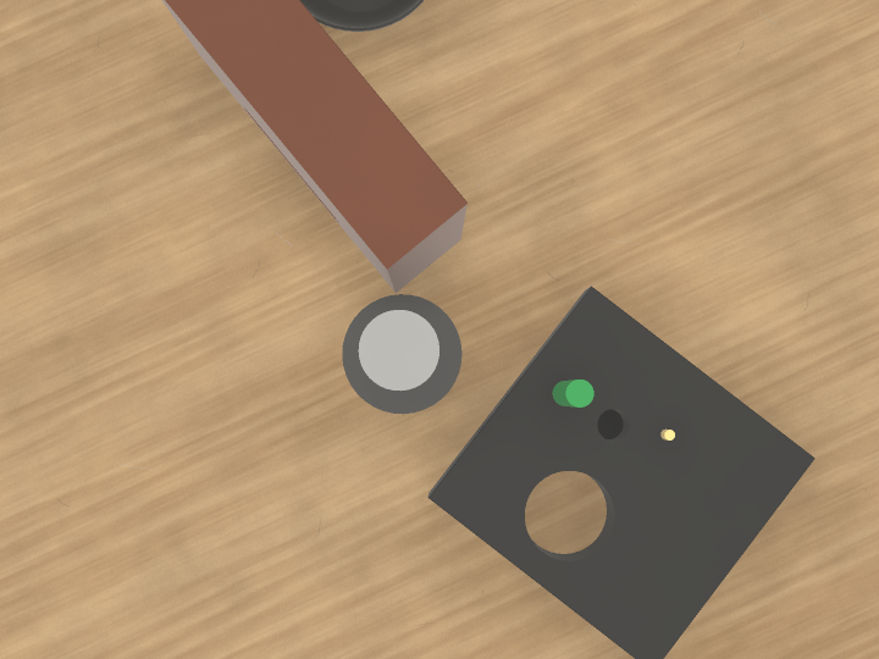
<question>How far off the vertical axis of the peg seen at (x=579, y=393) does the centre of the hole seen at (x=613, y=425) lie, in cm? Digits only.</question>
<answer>3</answer>
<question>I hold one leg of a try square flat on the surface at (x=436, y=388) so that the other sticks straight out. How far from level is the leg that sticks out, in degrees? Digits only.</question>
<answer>20</answer>
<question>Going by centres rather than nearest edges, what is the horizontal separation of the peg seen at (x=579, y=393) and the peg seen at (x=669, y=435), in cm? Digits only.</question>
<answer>5</answer>
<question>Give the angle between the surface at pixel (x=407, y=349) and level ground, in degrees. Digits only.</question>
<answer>0</answer>
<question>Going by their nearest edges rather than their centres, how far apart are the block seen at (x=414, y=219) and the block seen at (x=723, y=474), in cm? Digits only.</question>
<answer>6</answer>
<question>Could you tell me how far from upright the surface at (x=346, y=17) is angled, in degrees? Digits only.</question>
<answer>44</answer>
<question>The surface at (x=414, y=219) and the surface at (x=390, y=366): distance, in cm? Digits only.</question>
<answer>7</answer>
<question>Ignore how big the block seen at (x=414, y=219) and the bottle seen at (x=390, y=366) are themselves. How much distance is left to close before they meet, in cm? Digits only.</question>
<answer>1</answer>
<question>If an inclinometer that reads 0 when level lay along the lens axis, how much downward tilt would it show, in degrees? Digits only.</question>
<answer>87</answer>
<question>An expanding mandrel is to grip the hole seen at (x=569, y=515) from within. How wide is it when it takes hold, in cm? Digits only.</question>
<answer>4</answer>
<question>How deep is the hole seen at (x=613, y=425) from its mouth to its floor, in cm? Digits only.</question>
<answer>2</answer>
